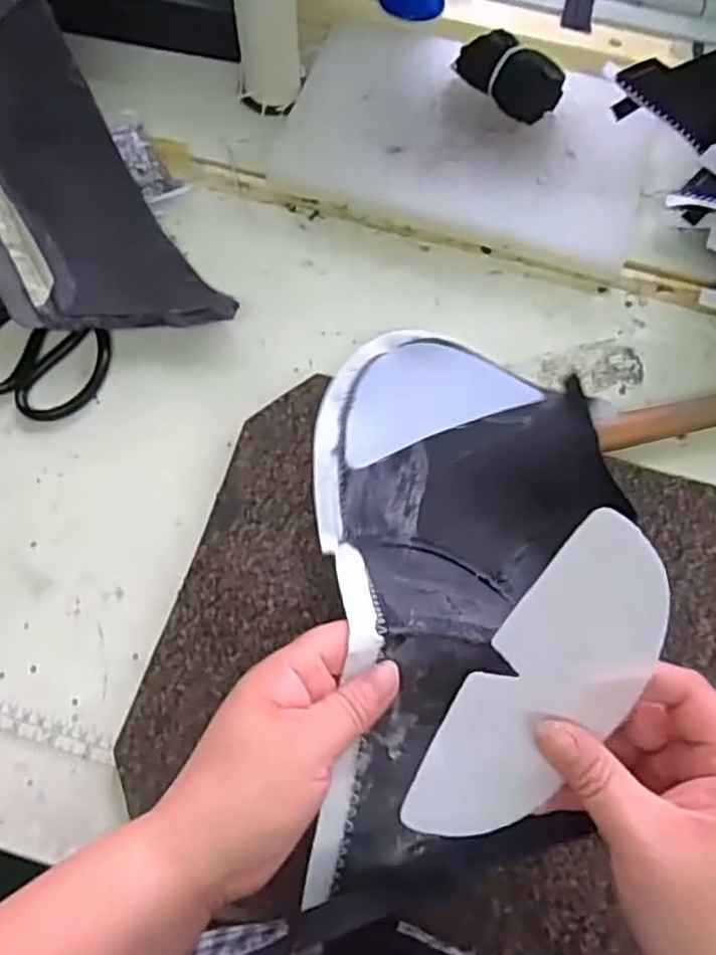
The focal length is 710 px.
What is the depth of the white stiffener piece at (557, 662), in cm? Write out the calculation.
Endpoints: (632, 521), (423, 834)
True size ≈ 14.9 cm
Size in pixels = sqrt((632 - 423)^2 + (834 - 521)^2) = 376 px
Distance = focal length * true size / size in pixels = 710 * 14.9 / 376 = 28.1 cm
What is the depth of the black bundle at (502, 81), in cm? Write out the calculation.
Endpoints: (469, 42), (553, 110)
True size ≈ 9.0 cm
Size in pixels = sqrt((553 - 469)^2 + (110 - 42)^2) = 108 px
Distance = focal length * true size / size in pixels = 710 * 9.0 / 108 = 59.2 cm
